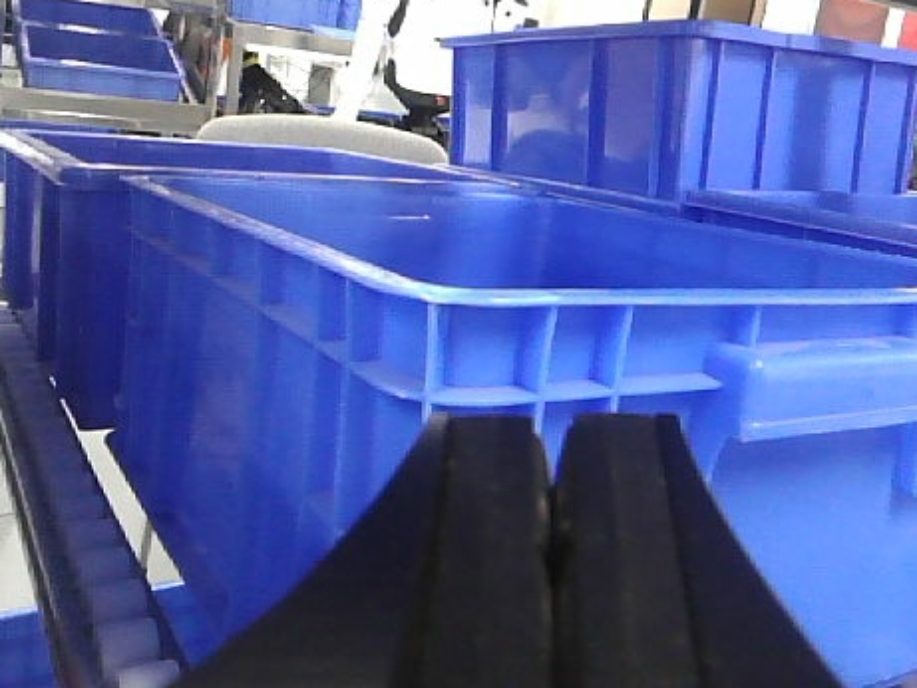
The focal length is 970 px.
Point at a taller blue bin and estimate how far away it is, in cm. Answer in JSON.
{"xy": [687, 110], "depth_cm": 83.7}
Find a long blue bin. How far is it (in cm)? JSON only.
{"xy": [575, 343], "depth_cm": 29.4}
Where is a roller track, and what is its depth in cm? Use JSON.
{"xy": [62, 521], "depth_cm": 51.6}
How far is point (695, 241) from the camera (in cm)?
61.5
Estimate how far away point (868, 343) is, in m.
0.361
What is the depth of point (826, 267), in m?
0.533
